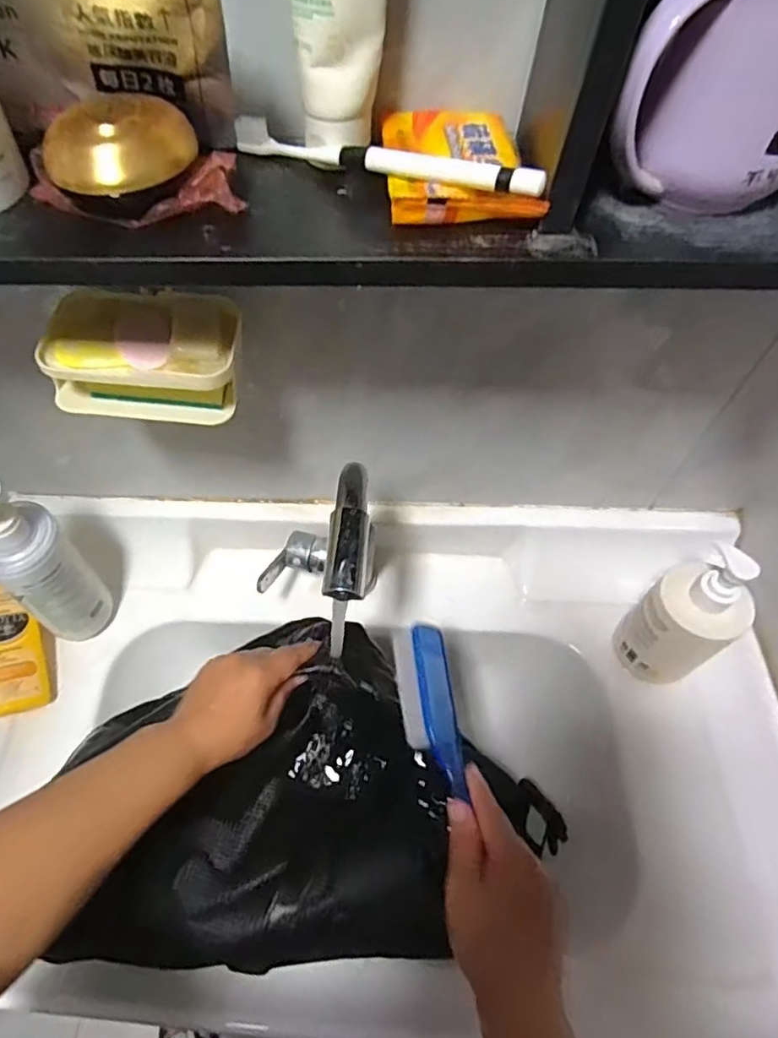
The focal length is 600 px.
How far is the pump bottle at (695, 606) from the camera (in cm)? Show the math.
Edge pixels: (620, 663), (758, 565)
Actual span ~ 15.5 cm
Span in pixels = sqrt((758 - 620)**2 + (663 - 565)**2) = 169 px
Distance = focal length * actual span / span in pixels = 600 * 15.5 / 169 = 55.0 cm
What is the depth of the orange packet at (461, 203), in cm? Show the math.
Edge pixels: (388, 198), (547, 198)
Actual span ~ 8.3 cm
Span in pixels = 547 - 388 = 159 px
Distance = focal length * actual span / span in pixels = 600 * 8.3 / 159 = 31.3 cm
